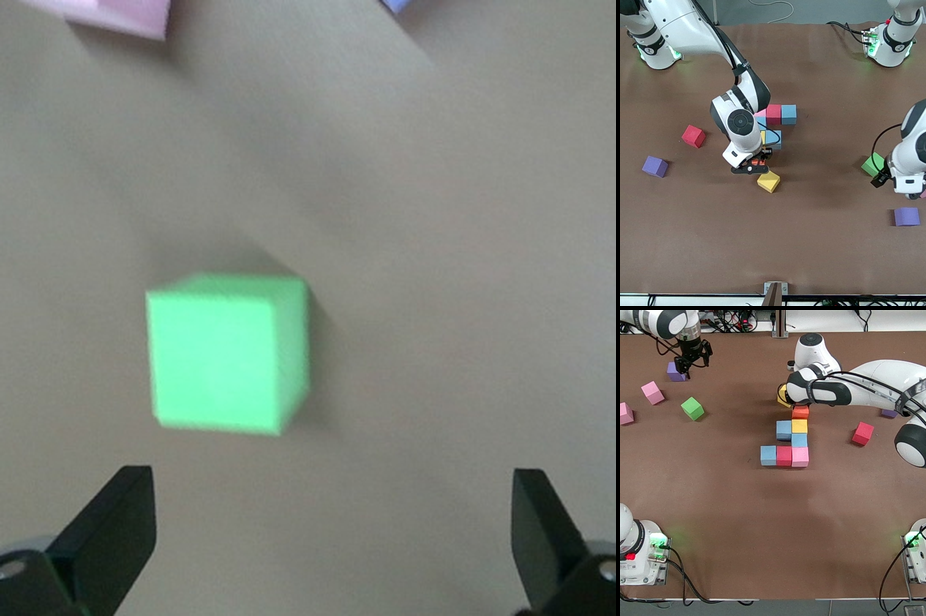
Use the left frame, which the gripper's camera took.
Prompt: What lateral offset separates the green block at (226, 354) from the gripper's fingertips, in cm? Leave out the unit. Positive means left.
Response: 5.6

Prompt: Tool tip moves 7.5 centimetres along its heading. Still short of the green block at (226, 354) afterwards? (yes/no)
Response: yes

